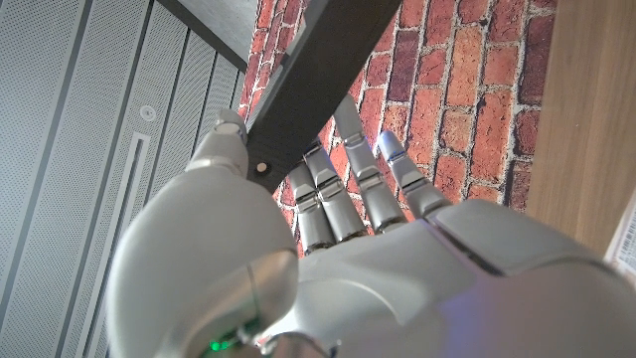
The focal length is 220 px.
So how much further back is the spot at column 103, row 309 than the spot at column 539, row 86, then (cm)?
63.5 cm.

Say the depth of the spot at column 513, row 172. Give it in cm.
45.9 cm.

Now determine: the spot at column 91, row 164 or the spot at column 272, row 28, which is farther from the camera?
The spot at column 91, row 164.

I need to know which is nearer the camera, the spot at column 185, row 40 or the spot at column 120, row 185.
The spot at column 120, row 185.

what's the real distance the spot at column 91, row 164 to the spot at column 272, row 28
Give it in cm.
97.8 cm.

